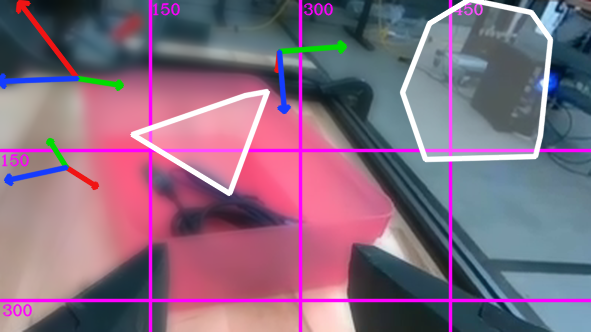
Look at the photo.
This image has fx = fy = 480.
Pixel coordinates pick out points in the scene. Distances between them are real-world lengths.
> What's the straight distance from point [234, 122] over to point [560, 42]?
The estimated distance from point [560, 42] to point [234, 122] is 3659 mm.
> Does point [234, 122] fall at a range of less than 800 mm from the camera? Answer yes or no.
yes
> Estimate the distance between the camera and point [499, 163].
The camera is separated from point [499, 163] by 2862 mm.
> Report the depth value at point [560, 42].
Point [560, 42] is at a depth of 3606 mm.
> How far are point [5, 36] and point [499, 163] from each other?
Point [499, 163] lies at a distance from point [5, 36] of about 2892 mm.
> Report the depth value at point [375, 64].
The depth at point [375, 64] is 4134 mm.
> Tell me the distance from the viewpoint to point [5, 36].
Seen from the camera, point [5, 36] lies at a depth of 265 mm.
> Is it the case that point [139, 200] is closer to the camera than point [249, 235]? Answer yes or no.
no
